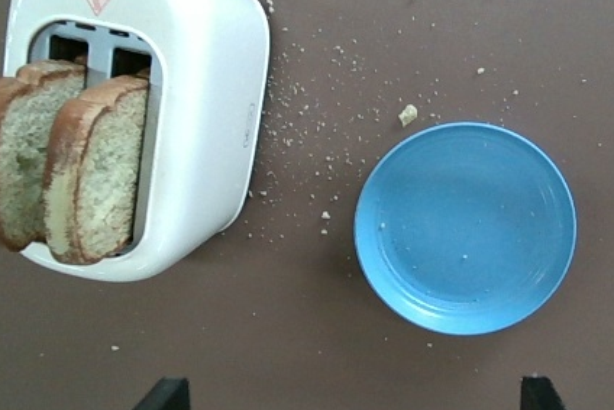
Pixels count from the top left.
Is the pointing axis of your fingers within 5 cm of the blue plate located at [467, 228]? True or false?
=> false
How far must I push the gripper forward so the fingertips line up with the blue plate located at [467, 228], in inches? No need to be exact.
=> Something like 14 in.
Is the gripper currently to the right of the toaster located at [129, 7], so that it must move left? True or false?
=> true
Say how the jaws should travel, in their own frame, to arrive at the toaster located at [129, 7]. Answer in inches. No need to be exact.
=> Shift 6 in to the left, 6 in up and 8 in forward.
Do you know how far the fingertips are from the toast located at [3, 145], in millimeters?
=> 254 mm away.
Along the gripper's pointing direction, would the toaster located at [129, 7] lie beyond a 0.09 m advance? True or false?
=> true
